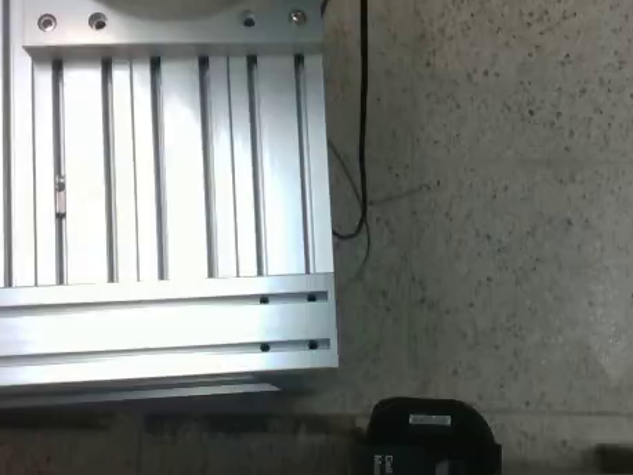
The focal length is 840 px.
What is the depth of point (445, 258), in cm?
133.7
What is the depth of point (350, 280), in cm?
132.0
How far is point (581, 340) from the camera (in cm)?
134.0
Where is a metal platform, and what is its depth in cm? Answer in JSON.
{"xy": [131, 192], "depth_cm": 54.7}
